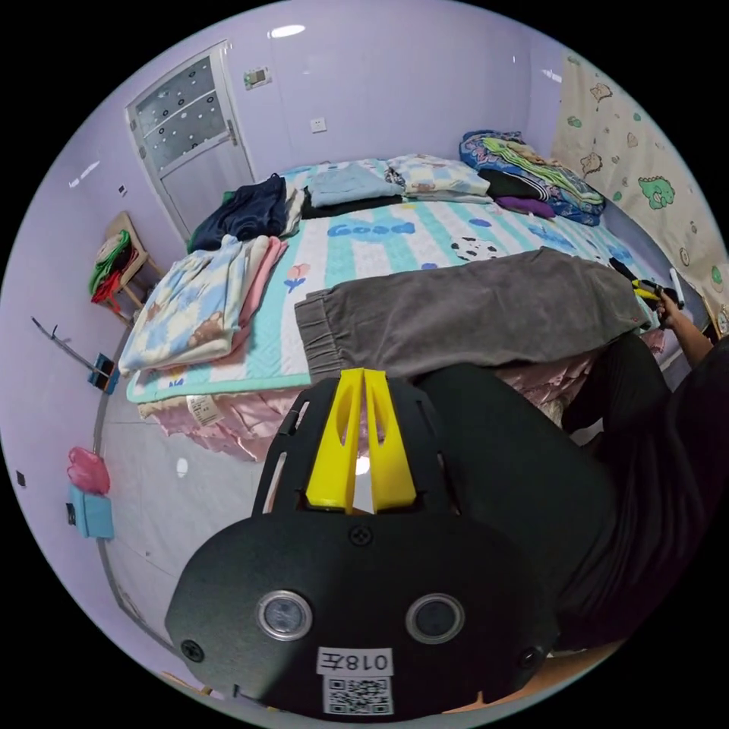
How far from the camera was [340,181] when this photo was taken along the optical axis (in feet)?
2.609

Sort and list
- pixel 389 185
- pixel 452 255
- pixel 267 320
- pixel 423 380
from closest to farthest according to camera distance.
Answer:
pixel 423 380
pixel 267 320
pixel 452 255
pixel 389 185

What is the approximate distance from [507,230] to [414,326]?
75.8 centimetres

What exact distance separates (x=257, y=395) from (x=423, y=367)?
14.98 inches

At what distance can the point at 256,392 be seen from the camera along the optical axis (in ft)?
1.422

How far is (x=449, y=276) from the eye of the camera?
479 millimetres

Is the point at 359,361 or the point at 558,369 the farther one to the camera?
the point at 558,369

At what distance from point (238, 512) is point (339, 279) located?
124.8 cm

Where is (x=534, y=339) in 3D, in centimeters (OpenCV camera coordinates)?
(41.5, -7.5, 42.7)

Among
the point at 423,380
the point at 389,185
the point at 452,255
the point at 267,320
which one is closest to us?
the point at 423,380

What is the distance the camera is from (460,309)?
1.414ft

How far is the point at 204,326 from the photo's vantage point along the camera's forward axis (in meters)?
0.345

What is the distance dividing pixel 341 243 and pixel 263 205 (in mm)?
383

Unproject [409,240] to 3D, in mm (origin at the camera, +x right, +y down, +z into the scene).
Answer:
(142, -432, 626)

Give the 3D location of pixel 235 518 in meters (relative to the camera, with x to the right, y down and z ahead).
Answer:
(-0.721, 0.808, 0.861)

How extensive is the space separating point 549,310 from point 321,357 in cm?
60.5

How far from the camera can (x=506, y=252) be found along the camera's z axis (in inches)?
23.25

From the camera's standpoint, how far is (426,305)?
1.432 feet

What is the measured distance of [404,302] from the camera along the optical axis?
1.434ft

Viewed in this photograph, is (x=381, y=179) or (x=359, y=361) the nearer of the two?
(x=359, y=361)

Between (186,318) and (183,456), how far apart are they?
1.250 meters

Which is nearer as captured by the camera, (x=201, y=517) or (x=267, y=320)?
(x=267, y=320)

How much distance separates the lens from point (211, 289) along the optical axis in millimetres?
381
